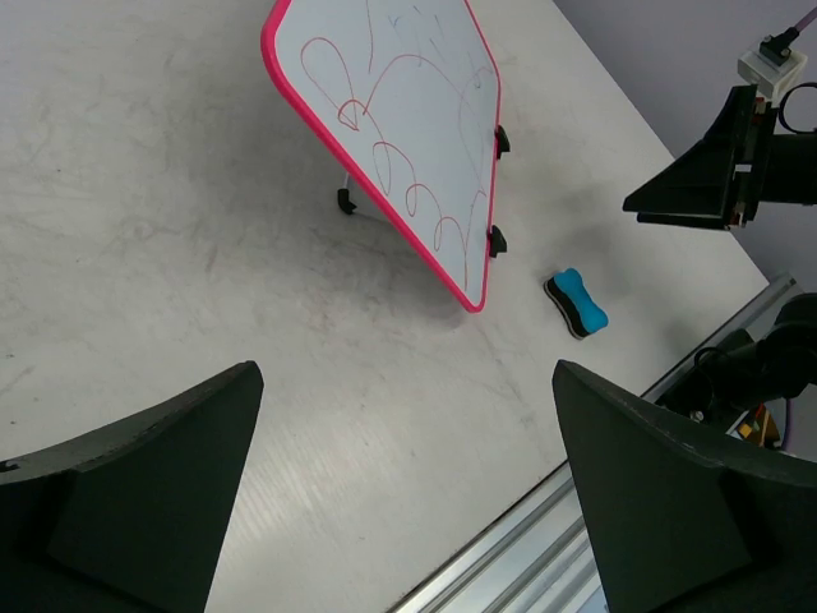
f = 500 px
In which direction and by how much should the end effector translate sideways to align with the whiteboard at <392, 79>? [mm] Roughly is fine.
Left 13 millimeters.

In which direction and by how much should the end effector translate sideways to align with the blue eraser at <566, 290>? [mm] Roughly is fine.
Right 160 millimeters.

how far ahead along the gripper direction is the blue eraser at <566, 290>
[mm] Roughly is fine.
264 millimeters.

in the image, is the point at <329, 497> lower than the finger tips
Yes.

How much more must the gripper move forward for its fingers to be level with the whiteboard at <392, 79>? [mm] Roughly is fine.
285 millimeters.

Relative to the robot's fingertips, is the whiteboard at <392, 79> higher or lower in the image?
Higher.

